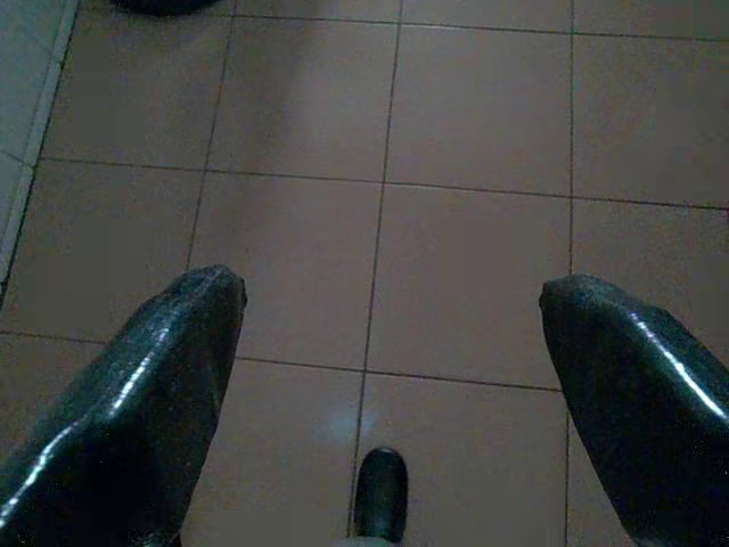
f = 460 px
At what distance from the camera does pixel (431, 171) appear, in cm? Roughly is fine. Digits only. 77
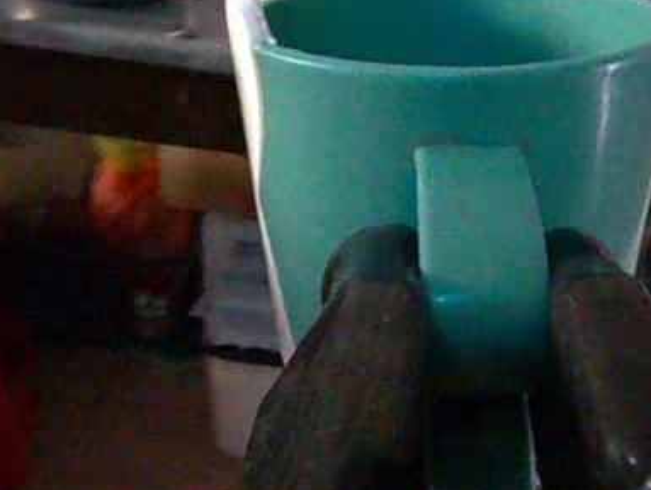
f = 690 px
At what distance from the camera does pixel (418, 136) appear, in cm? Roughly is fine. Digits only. 9
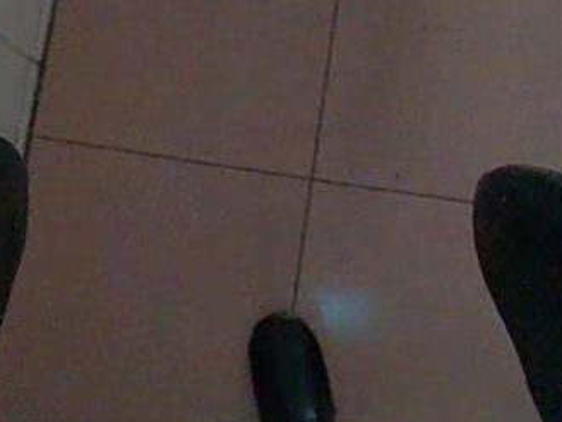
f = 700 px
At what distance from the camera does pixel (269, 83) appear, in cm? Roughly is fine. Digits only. 73
